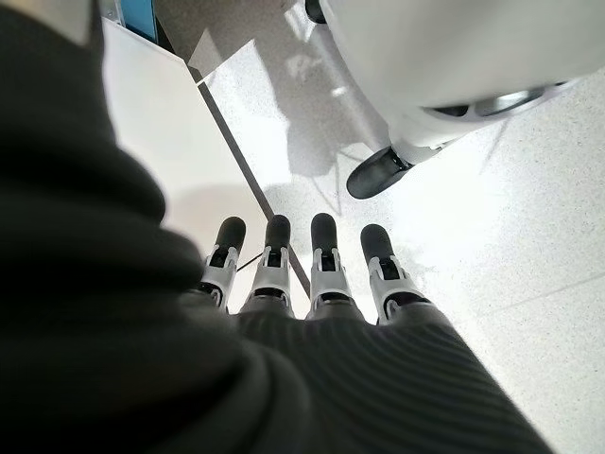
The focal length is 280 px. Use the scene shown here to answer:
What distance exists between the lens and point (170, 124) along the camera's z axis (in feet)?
1.346

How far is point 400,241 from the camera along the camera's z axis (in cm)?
53.2

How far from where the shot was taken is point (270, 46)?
54.7 cm

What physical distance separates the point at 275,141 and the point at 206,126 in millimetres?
146

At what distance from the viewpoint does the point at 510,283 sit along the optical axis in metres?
0.485

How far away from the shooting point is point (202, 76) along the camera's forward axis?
0.598 m

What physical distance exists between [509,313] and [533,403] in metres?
0.174

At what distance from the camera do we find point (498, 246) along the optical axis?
0.483 m

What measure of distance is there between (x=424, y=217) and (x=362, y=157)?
15.8 centimetres

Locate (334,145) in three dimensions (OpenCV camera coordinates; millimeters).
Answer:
(109, -160, 542)

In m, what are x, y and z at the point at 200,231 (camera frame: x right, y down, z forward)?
(-0.099, 0.004, 0.360)

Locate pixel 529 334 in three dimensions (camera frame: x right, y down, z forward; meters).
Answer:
(0.444, 0.188, 0.486)

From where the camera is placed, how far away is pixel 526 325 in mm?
486

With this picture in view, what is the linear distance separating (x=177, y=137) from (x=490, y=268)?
0.566 metres

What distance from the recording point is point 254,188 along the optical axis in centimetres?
57.7

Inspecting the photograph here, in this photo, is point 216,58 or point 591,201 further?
point 216,58

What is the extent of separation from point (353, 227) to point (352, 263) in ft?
0.239

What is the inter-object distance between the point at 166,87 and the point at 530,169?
0.601 metres

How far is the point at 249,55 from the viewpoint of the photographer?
0.561m

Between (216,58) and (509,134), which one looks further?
(216,58)
